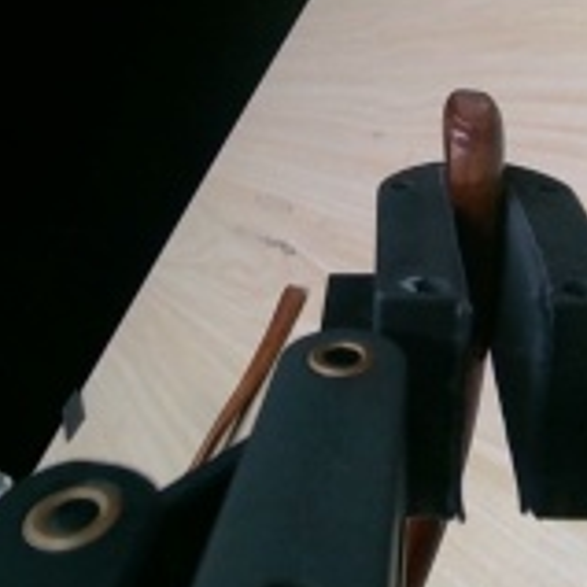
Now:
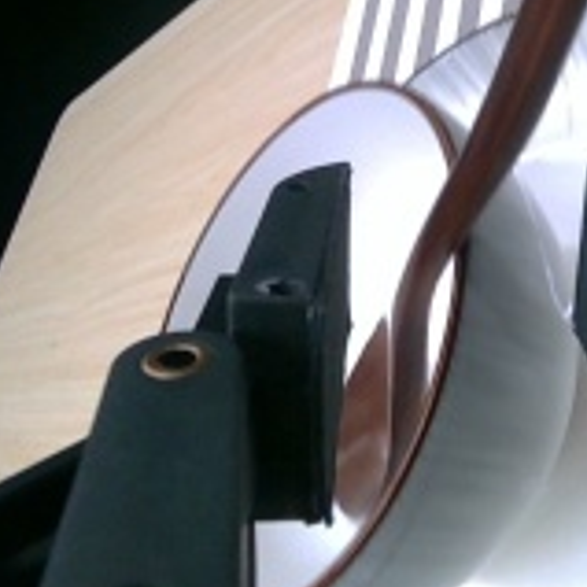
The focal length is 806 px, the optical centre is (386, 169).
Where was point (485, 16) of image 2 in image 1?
out of view
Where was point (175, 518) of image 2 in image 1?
on the gripper
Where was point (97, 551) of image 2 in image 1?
on the gripper
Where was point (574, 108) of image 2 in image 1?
out of view
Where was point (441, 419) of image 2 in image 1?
out of view
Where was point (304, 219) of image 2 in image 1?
on the gripper
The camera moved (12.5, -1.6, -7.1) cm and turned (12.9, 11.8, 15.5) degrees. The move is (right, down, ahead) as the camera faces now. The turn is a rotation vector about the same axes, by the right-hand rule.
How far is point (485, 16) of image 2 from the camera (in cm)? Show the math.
Match in image 1: out of view, so can't triangulate
Estimated depth ≈ 29.7 cm
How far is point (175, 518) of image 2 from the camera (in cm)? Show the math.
Match in image 1: it moves with the camera, so can't triangulate
Estimated depth ≈ 5.3 cm
